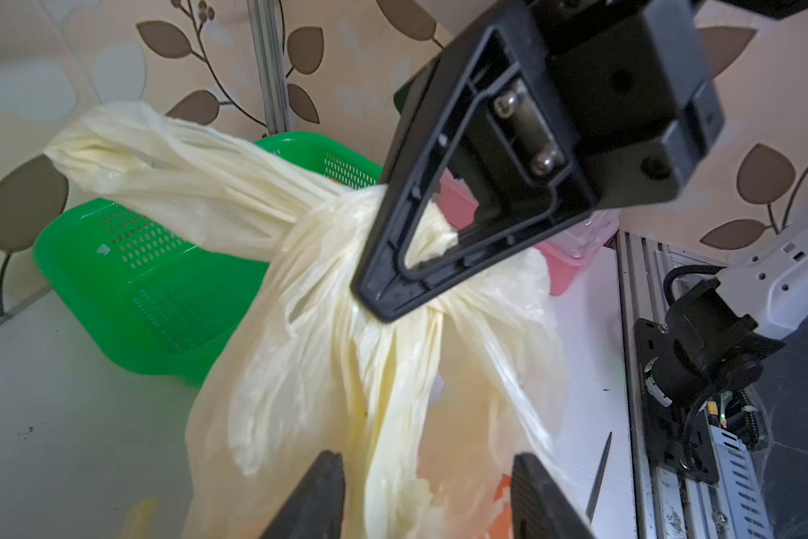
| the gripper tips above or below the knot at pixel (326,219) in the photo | Below. |
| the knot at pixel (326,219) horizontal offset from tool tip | 3cm left. |
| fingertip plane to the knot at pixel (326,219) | 4cm. |
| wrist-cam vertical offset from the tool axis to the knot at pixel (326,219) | 5cm up. |
